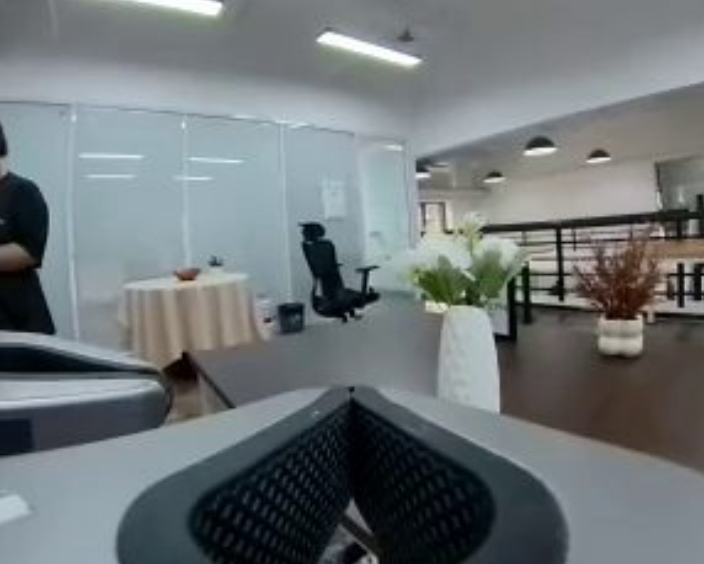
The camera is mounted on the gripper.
<question>What is the distance between the camera and the flowers at pixel (461, 267) (feet)? Format: JSON</question>
<answer>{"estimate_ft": 1.4}</answer>
<question>Depth check: which is nearer the camera, the surface at (77, 195) or the vase at pixel (466, 358)? Format: JSON</question>
<answer>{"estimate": "vase at pixel (466, 358)"}</answer>
<question>Determine whether the surface at (205, 80) is positioned farther from the camera than the surface at (486, 119). Format: JSON</question>
<answer>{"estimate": false}</answer>
<question>Ranking the surface at (321, 240) and the surface at (427, 82) by distance from the camera, which comes out farther? Format: JSON</question>
<answer>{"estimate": "surface at (427, 82)"}</answer>
<question>Estimate the depth separation of the surface at (478, 116) relative to the surface at (392, 13). Report lengths in feet. Format: JSON</question>
<answer>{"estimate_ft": 2.5}</answer>
